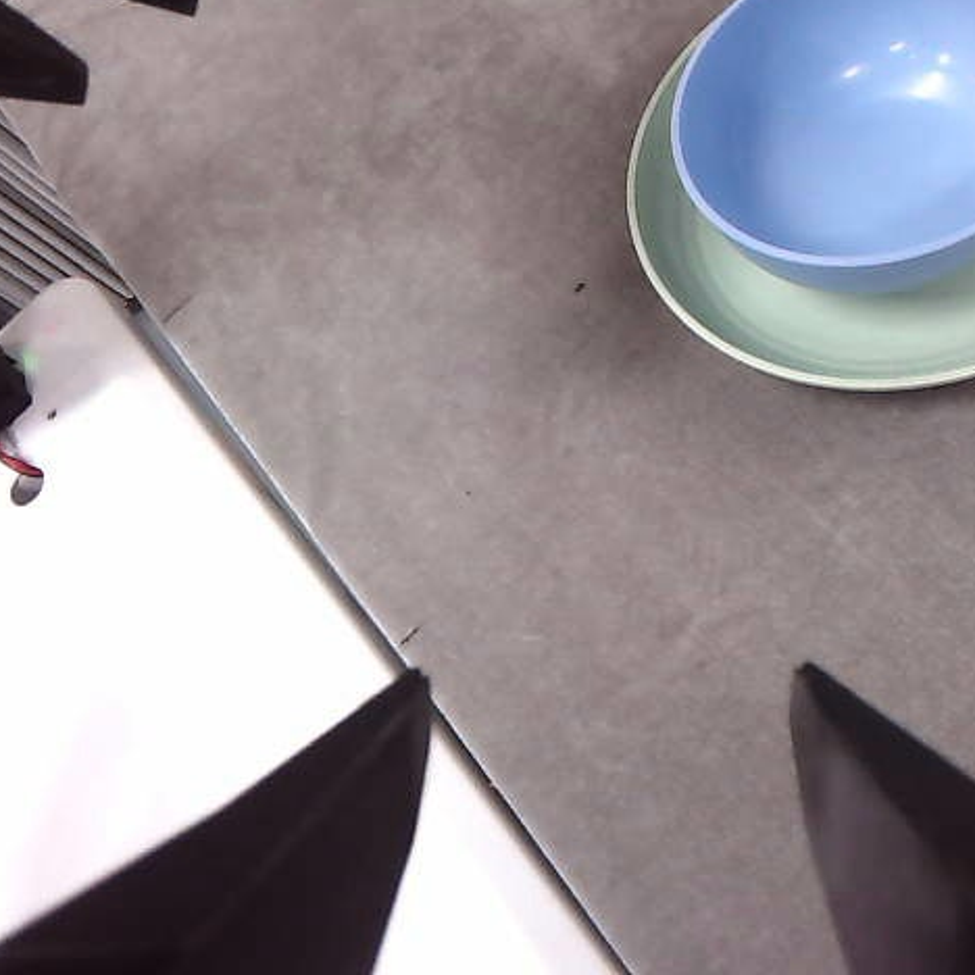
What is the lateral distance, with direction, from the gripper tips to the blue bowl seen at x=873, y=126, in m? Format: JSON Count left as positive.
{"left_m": -0.10}

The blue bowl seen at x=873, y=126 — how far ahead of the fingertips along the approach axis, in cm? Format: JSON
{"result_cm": 28}

